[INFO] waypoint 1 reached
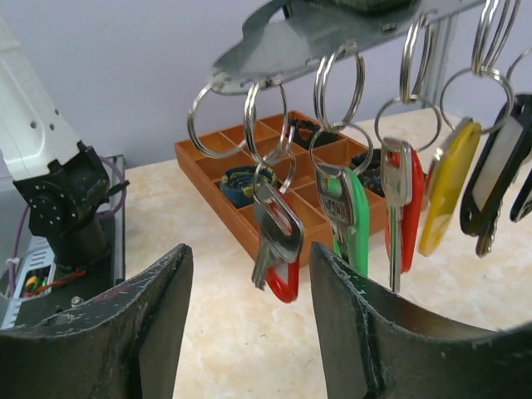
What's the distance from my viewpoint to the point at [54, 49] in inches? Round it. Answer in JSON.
{"estimate_in": 23}

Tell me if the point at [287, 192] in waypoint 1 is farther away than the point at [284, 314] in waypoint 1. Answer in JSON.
{"estimate": true}

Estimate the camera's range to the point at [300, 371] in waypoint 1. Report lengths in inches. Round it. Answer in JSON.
{"estimate_in": 13}

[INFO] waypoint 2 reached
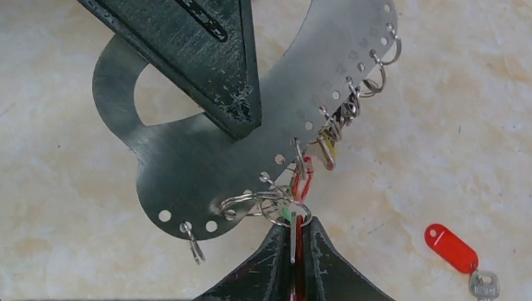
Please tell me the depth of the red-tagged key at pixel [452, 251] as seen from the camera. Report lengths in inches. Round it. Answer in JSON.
{"estimate_in": 12}

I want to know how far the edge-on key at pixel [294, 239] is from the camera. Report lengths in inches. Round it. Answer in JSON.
{"estimate_in": 5}

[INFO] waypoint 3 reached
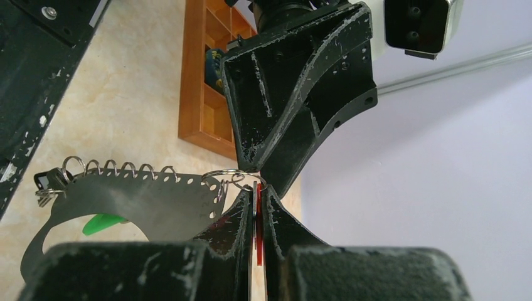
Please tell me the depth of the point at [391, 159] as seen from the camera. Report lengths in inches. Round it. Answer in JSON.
{"estimate_in": 33}

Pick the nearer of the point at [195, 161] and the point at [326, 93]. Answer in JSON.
{"estimate": "point at [326, 93]"}

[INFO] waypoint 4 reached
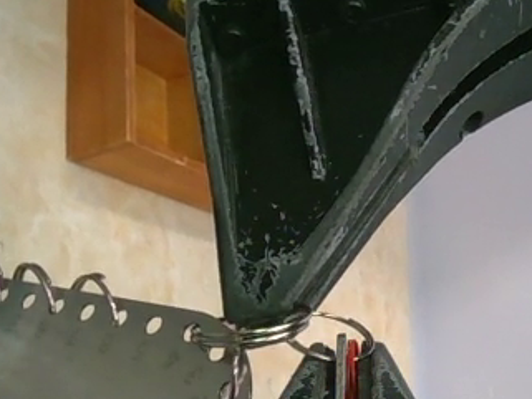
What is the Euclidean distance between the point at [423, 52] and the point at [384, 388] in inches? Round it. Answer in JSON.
{"estimate_in": 3}

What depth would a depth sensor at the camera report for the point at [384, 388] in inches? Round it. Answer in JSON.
{"estimate_in": 4}

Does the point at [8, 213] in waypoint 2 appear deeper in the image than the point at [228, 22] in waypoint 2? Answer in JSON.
{"estimate": true}

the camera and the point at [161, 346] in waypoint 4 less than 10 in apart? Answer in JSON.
{"estimate": true}

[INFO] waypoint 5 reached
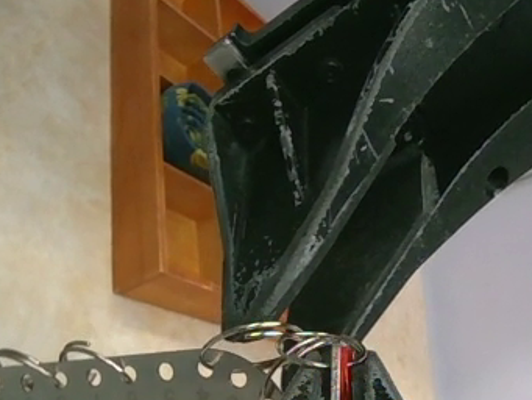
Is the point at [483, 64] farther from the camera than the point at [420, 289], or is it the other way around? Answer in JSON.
{"estimate": "point at [420, 289]"}

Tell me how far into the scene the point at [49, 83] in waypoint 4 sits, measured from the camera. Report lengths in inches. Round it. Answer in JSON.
{"estimate_in": 18}

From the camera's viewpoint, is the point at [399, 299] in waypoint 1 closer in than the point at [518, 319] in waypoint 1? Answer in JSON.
{"estimate": true}

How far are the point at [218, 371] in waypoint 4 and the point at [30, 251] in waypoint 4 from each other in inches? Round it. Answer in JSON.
{"estimate_in": 11}

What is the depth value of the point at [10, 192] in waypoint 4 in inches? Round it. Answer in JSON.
{"estimate_in": 16}

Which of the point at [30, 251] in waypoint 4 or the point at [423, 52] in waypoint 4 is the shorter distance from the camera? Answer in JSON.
{"estimate": "point at [423, 52] in waypoint 4"}

